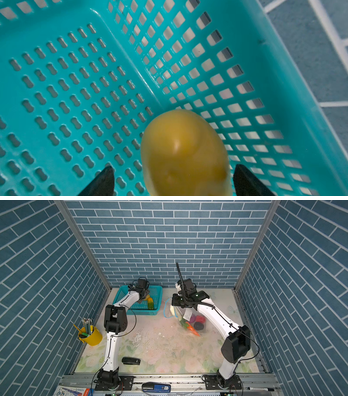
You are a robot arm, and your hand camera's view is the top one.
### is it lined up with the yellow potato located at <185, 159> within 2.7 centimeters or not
yes

